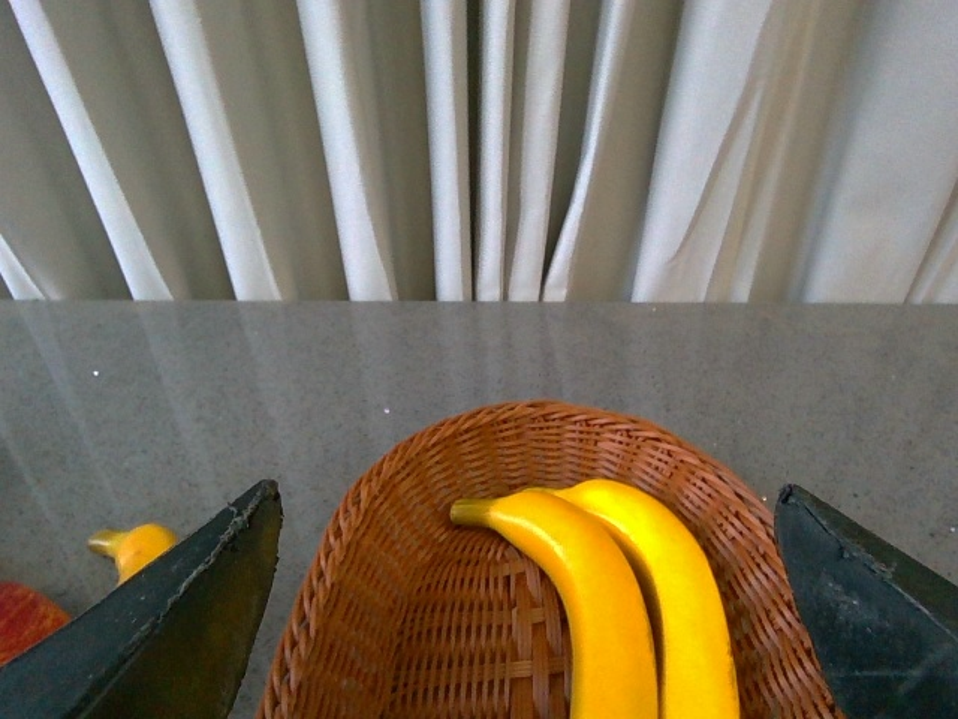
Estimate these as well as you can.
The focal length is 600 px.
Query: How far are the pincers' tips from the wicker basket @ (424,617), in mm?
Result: ~254 millimeters
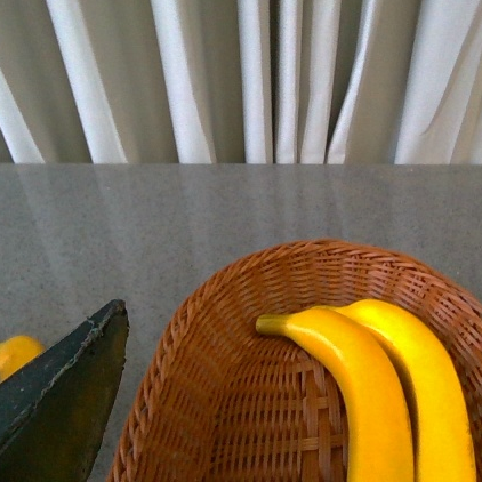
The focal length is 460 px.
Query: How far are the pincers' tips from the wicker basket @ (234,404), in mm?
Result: ~256 millimeters
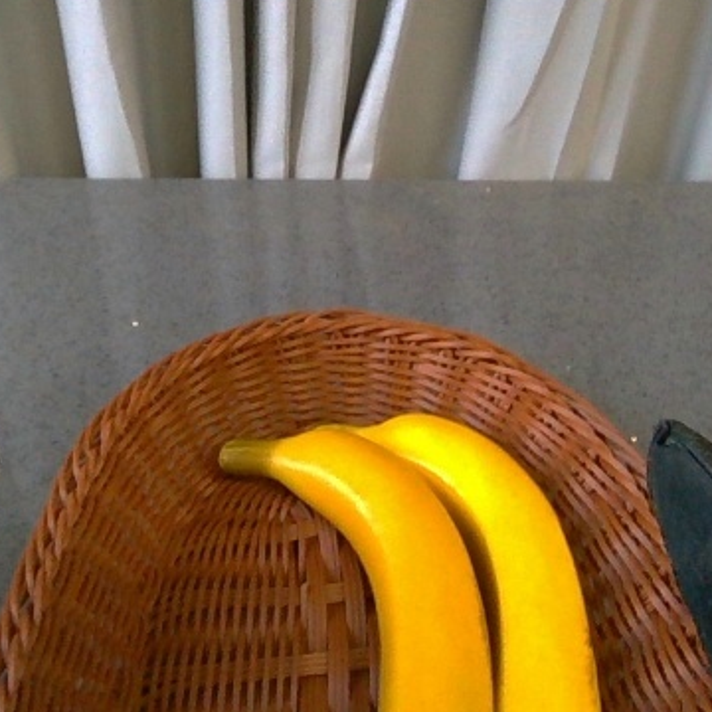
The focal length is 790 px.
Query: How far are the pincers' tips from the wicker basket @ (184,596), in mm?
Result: ~255 millimeters
